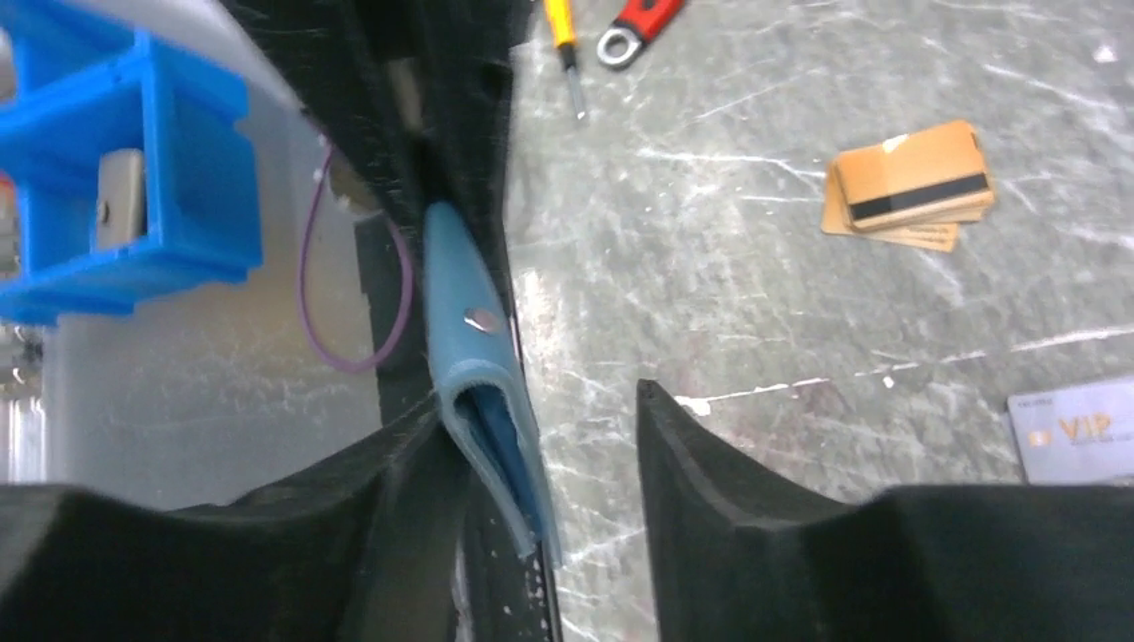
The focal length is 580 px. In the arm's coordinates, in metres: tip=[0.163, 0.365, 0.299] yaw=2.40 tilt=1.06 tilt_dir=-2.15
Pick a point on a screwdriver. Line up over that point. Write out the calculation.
Screwdriver: at (564, 32)
Spot straight below the gripper: (555, 391)
Gap right in the picture ~ -0.081 m
Gap up in the picture ~ 0.302 m
Picture right, in the arm's axes = (cos(yaw), sin(yaw)) = (cos(2.40), sin(2.40)) = (-0.737, 0.675)
Picture up, in the arm's axes = (-sin(yaw), cos(yaw)) = (-0.675, -0.737)
Move = gap right * picture right + gap up * picture up = -0.081 * (-0.737, 0.675) + 0.302 * (-0.675, -0.737) = (-0.144, -0.277) m
Target = tip + move = (0.163, 0.365) + (-0.144, -0.277) = (0.019, 0.088) m
Length of the move = sqrt((-0.144)**2 + (-0.277)**2) = 0.312 m
Lined up to begin with (within 0.02 m)? 0.312 >= 0.02, so no
